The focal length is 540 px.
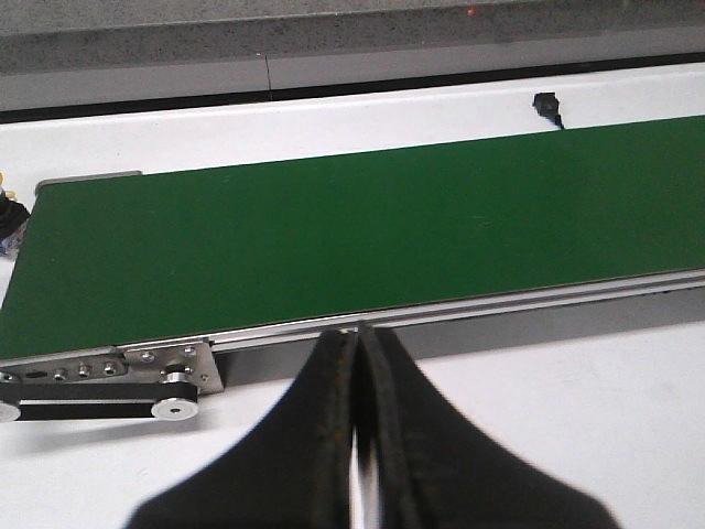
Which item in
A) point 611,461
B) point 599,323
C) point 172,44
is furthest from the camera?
point 172,44

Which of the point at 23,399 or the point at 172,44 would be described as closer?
the point at 23,399

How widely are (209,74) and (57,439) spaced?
0.37 metres

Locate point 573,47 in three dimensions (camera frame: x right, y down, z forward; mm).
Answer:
(244, -213, 605)

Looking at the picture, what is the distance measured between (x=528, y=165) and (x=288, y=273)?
0.675 ft

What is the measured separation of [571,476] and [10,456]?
1.161 feet

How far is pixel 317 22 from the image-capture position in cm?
52.8

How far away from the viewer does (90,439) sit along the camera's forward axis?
0.35 meters

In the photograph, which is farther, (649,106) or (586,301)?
(649,106)

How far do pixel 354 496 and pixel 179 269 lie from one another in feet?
0.69

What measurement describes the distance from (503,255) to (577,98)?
320 mm

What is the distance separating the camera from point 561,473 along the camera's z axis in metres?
0.34

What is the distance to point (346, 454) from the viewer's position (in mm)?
77

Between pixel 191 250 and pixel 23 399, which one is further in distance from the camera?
pixel 191 250

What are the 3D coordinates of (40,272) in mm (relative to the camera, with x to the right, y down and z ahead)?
(-205, 21, 356)

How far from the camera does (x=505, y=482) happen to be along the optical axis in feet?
0.21

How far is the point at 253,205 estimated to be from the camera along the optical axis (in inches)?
15.54

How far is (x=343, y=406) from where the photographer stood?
8.5 cm

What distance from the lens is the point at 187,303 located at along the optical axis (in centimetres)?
34.0

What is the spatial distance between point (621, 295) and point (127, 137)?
1.548ft

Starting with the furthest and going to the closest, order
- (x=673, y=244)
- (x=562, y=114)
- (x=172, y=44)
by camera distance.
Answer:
(x=562, y=114) > (x=172, y=44) > (x=673, y=244)

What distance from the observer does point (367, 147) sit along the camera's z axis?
54.5cm

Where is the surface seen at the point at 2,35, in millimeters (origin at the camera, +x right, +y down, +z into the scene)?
(-322, -187, 498)
